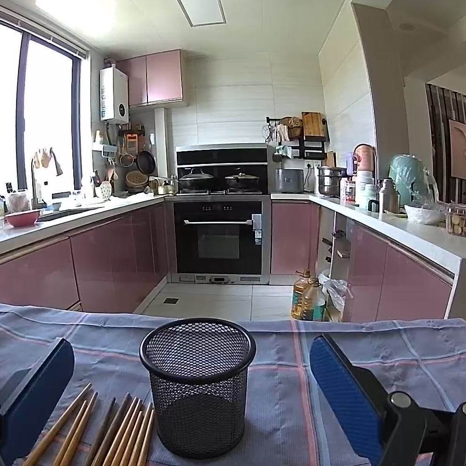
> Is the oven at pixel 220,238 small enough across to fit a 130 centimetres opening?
yes
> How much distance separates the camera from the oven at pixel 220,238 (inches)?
~97.7 inches
